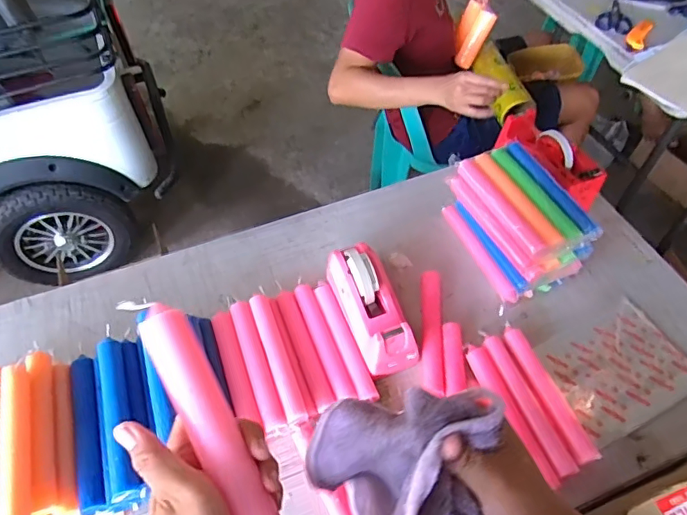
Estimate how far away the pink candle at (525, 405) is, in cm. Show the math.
Edge pixels: (484, 340), (567, 475)
Real size ≈ 21.2 cm
Size in the image = sqrt((567 - 484)^2 + (475 - 340)^2) = 158 px
Focal length ≈ 510 px
Distance from the camera = focal length * real size / size in the image = 510 * 21.2 / 158 = 68.4 cm
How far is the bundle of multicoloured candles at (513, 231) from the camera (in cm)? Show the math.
Edge pixels: (458, 161), (547, 290)
Real size ≈ 24.0 cm
Size in the image = sqrt((547 - 458)^2 + (290 - 161)^2) = 157 px
Distance from the camera = focal length * real size / size in the image = 510 * 24.0 / 157 = 78.0 cm
